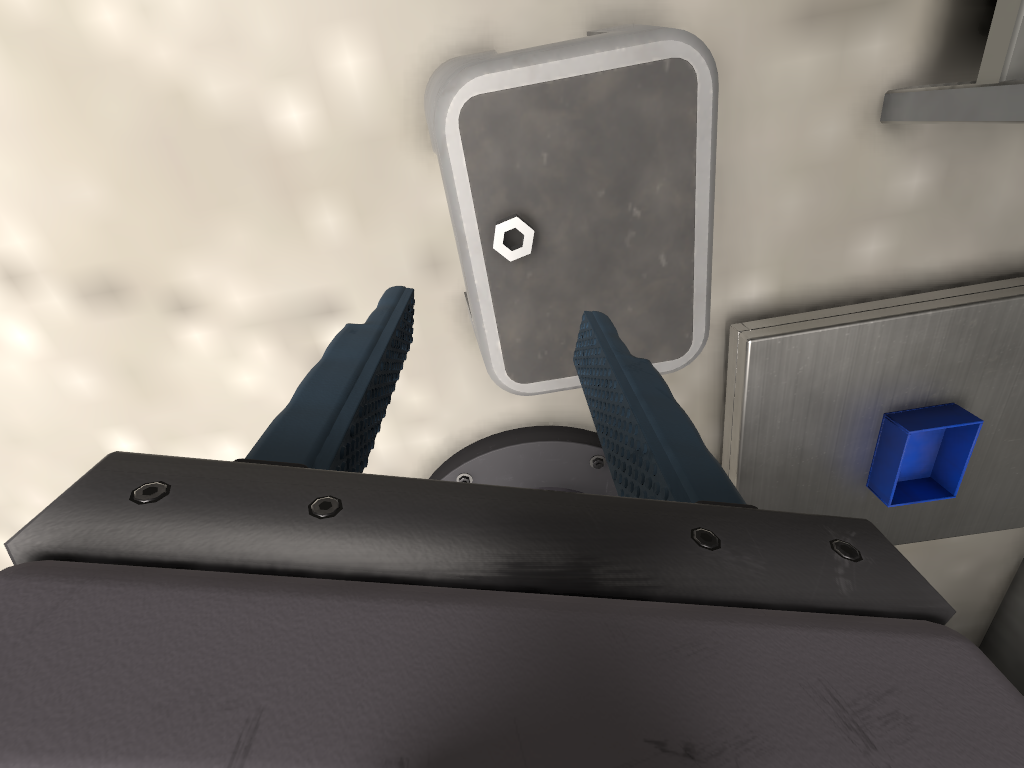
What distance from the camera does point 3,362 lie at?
2.298ft

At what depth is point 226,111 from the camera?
56.2cm

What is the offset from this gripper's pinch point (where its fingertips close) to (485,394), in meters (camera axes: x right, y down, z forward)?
(-0.035, 0.042, 0.549)

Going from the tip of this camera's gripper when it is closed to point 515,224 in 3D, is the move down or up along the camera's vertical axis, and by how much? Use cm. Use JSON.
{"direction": "up", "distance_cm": 10.9}

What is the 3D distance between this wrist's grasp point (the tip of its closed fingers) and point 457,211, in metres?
0.249

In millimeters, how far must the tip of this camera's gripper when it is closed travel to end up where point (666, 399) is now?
89

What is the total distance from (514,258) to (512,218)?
0.033 meters

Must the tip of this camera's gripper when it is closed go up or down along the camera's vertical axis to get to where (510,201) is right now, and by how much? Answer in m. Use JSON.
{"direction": "up", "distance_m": 0.131}

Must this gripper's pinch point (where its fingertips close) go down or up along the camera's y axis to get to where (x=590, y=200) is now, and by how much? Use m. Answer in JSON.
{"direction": "up", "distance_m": 0.133}

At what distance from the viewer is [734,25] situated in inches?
21.28

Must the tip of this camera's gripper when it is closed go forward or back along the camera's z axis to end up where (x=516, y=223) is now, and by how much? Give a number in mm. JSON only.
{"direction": "forward", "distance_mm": 199}

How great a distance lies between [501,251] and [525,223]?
31 mm

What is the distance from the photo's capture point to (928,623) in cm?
6.8

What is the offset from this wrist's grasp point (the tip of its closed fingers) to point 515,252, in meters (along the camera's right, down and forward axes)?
(0.009, -0.089, 0.210)

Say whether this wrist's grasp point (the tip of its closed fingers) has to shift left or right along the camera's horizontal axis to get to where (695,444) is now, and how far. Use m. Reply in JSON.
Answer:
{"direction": "right", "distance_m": 0.053}

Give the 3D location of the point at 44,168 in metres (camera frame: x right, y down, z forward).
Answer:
(-0.566, -0.261, 0.583)

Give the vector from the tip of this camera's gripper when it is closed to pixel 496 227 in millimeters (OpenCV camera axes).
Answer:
(-7, -107, 200)

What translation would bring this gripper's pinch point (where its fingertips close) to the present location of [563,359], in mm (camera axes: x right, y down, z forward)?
(58, 0, 279)

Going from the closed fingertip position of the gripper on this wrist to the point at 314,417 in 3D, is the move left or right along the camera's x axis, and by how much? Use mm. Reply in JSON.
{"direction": "left", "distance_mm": 37}

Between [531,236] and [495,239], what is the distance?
0.101ft
